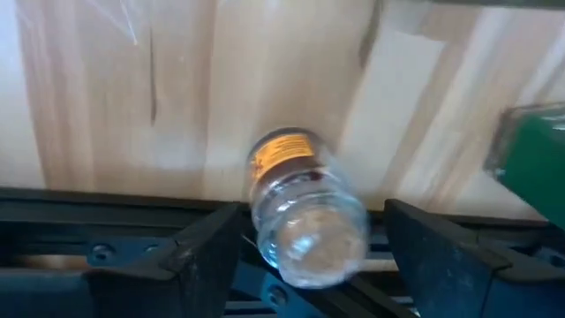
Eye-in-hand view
Question: Could you estimate how far the toppled jar is from the fingertips of the gripper?
Answer: 1.0 centimeters away.

